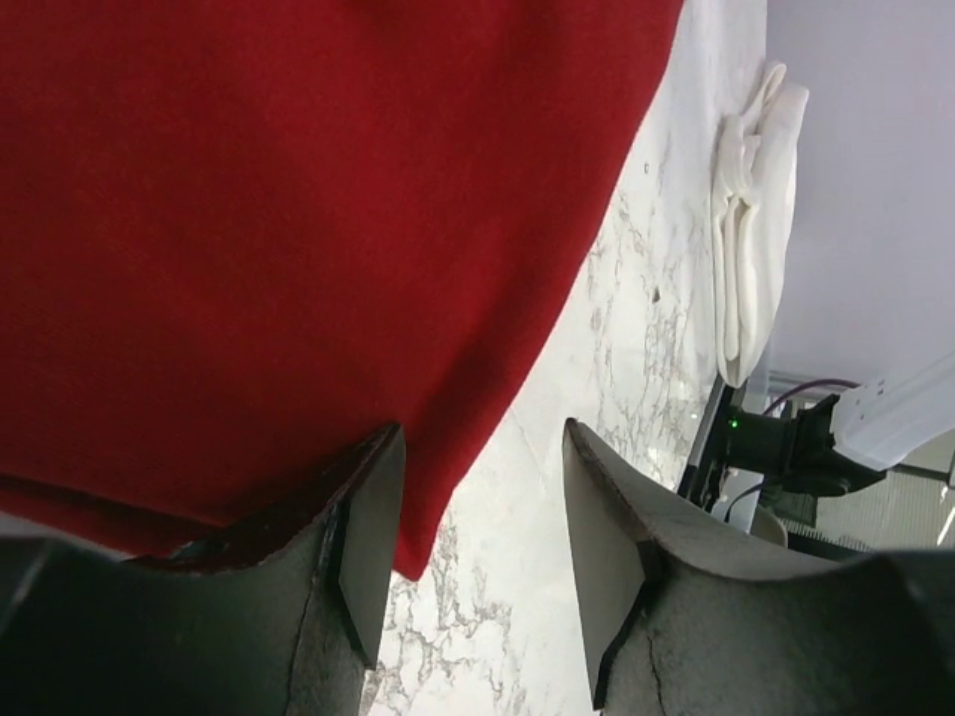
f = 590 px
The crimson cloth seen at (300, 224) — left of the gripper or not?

yep

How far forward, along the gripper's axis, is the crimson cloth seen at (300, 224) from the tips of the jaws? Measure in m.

about 0.007 meters

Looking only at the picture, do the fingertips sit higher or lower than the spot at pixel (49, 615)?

higher

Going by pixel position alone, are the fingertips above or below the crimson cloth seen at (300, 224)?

below

